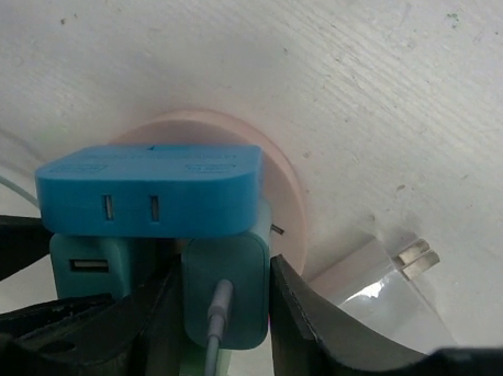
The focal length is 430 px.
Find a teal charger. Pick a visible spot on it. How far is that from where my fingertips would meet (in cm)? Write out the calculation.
Where the fingertips would meet: at (226, 267), depth ≈ 14.9 cm
Teal charger: at (237, 258), depth ≈ 12.9 cm
Forward = object depth − fingertip depth = 12.9 − 14.9 = -2.0 cm
Right of the fingertips ≈ 0.4 cm
Down from the fingertips ≈ -0.5 cm
Total distance = √(forward² + right² + down²) = √((-2.0)² + 0.4² + (-0.5)²) = 2.1 cm
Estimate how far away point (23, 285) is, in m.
0.22
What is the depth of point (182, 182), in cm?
10.9
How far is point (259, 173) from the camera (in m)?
0.12
